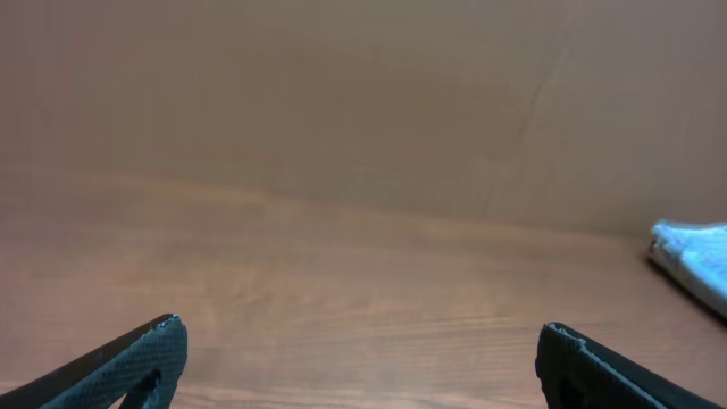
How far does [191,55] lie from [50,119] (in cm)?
24.0

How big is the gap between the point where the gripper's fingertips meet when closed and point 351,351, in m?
0.301

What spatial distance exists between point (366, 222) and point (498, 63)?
1.049ft

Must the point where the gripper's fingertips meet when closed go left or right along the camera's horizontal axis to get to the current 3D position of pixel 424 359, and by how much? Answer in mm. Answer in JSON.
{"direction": "right", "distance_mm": 63}

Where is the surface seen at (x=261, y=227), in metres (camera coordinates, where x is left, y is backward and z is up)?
(0.151, -0.541, -0.032)

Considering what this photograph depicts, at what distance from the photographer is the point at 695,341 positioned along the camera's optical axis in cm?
49.8

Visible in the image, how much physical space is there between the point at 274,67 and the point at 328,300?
13.21 inches

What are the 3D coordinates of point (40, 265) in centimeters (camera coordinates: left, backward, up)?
(35.0, -39.4, -6.4)

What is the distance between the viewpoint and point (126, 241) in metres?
0.455

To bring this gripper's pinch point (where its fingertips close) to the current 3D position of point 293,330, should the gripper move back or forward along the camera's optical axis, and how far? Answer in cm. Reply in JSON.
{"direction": "forward", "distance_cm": 28.8}

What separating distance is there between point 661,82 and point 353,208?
0.549 metres

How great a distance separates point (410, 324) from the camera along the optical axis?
42.3 centimetres

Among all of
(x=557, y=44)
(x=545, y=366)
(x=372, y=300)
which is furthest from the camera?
(x=557, y=44)

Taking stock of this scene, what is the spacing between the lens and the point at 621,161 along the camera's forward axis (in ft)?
2.207

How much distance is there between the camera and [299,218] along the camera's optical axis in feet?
1.919

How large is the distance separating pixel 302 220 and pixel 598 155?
536 millimetres

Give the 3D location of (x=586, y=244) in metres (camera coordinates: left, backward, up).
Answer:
(-0.424, -0.701, -0.075)

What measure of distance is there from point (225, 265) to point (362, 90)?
0.317 metres

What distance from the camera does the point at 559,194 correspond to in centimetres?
69.7

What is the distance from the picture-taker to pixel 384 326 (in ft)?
1.356

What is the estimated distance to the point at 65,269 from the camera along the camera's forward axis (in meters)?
0.395

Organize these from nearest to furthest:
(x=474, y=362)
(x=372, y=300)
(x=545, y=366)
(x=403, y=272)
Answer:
(x=545, y=366) → (x=474, y=362) → (x=372, y=300) → (x=403, y=272)

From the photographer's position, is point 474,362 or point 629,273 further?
point 629,273

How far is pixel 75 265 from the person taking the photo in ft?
1.325

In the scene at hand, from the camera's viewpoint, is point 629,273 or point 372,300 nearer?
point 372,300

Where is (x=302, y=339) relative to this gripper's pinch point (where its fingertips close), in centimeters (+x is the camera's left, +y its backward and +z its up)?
(6.2, -28.0, -10.2)
